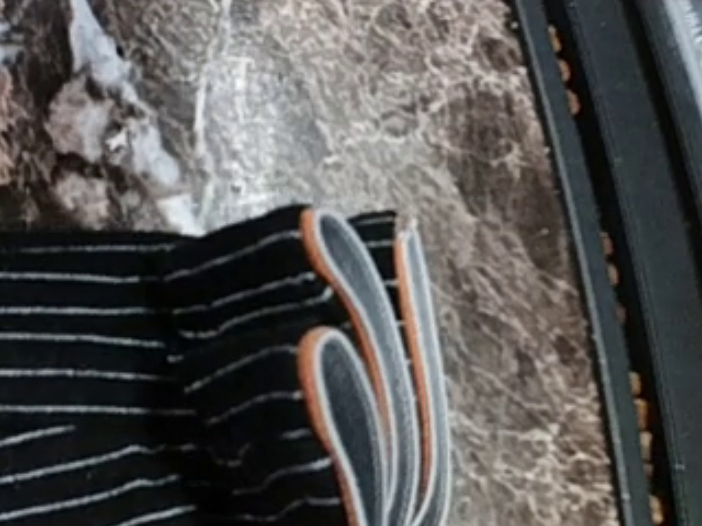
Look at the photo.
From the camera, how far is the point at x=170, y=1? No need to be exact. 13 cm.
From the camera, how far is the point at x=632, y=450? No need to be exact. 15 cm.
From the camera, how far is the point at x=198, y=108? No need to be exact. 13 cm.
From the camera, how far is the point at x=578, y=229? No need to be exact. 16 cm.
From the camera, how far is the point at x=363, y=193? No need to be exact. 14 cm.
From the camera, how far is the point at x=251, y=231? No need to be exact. 10 cm.
